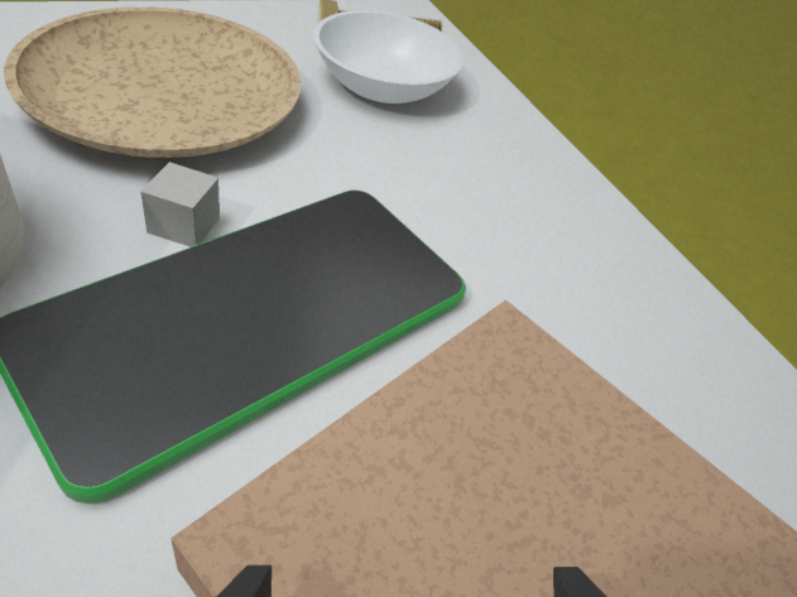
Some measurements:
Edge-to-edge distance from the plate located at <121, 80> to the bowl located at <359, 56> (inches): 0.6
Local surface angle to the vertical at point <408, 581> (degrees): 90
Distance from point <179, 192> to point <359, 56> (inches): 7.1
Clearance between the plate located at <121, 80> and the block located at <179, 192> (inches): 0.6
